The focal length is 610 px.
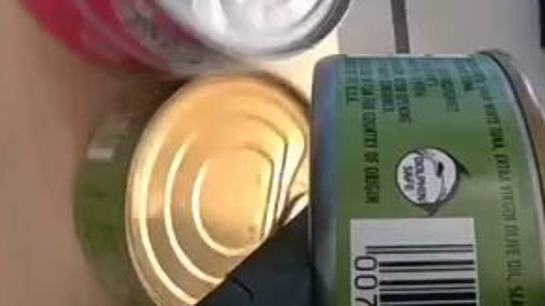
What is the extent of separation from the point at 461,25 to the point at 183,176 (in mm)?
2045

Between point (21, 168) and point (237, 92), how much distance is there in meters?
0.066

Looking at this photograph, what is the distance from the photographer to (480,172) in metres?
0.078

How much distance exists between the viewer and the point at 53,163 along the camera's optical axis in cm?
19.0

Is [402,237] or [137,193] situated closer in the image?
[402,237]

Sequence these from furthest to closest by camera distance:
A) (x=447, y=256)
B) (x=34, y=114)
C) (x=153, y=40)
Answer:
(x=34, y=114)
(x=153, y=40)
(x=447, y=256)

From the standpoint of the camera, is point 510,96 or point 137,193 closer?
point 510,96

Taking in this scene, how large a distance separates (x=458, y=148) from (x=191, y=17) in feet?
0.273

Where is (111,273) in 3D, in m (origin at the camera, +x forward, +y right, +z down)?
(0.198, -0.048, 0.037)

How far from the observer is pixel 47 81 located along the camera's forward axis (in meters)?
0.187

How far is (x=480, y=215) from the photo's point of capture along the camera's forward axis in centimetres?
7.6

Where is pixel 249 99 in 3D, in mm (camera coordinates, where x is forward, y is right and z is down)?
(206, -7, -18)

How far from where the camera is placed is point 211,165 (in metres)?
0.196

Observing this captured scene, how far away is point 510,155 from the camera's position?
7.9 centimetres

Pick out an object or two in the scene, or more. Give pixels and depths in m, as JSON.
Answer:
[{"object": "green-labelled round tin", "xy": [441, 250], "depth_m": 0.075}, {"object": "gold-lidded green tin", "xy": [206, 206], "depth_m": 0.194}]

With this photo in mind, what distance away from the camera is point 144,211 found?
18.3 cm

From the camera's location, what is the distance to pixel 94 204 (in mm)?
191
